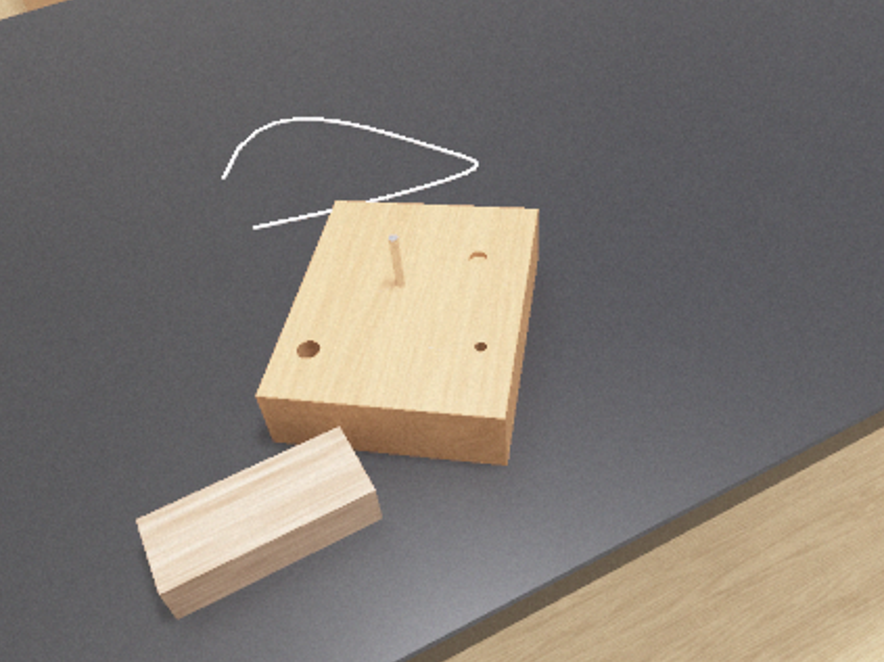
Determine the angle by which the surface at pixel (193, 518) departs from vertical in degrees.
90°

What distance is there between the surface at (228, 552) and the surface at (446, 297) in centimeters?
22.3 cm

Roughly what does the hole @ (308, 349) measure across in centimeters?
1.6 cm

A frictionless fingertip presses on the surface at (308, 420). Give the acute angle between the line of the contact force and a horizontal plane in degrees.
0°

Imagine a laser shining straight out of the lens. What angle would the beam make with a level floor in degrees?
46°

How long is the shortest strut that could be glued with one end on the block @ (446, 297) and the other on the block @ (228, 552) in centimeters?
0.5 cm

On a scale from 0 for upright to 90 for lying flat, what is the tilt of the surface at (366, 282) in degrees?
90°

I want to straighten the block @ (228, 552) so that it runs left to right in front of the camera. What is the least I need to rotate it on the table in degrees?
28°

